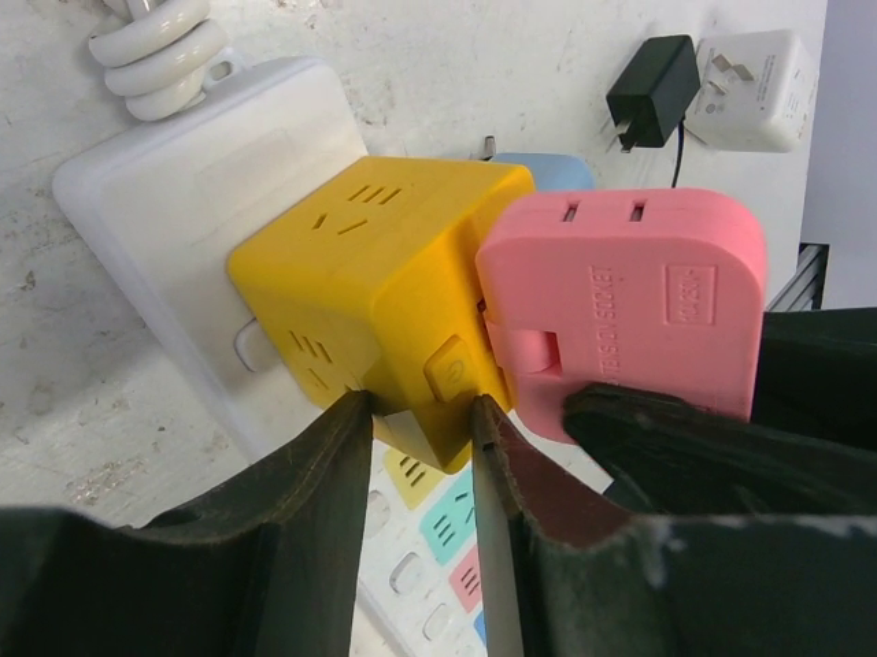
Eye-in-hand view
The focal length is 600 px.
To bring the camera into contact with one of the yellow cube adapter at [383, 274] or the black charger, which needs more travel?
the black charger
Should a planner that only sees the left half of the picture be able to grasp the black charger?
no
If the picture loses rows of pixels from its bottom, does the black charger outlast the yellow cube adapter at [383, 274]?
yes
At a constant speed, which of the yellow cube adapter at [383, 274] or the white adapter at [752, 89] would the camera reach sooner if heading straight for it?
the yellow cube adapter
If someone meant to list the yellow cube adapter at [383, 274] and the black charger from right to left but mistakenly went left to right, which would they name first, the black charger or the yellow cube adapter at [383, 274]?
the yellow cube adapter
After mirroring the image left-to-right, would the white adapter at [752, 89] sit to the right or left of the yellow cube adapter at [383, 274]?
left
